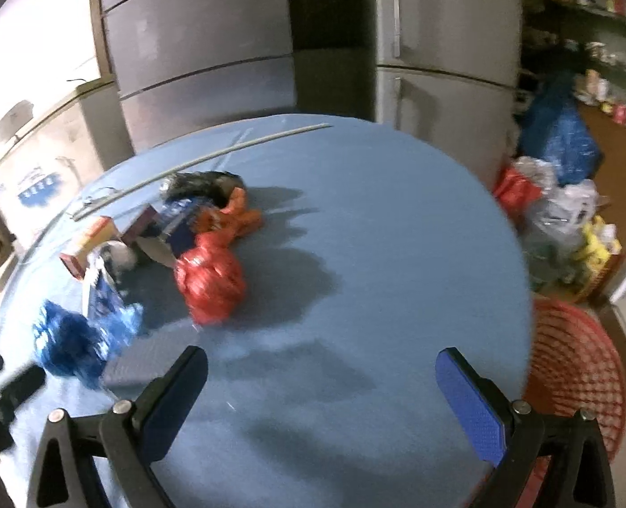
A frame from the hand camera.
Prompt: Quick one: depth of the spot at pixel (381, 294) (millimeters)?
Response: 217 mm.

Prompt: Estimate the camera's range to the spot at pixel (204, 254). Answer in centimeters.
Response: 20.4 cm.

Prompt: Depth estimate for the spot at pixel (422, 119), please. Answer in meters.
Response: 0.736 m.

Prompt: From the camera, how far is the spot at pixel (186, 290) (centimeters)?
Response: 19.6 cm.

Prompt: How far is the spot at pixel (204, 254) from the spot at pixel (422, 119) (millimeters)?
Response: 801 mm.

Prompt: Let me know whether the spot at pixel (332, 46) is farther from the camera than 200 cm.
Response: Nope.

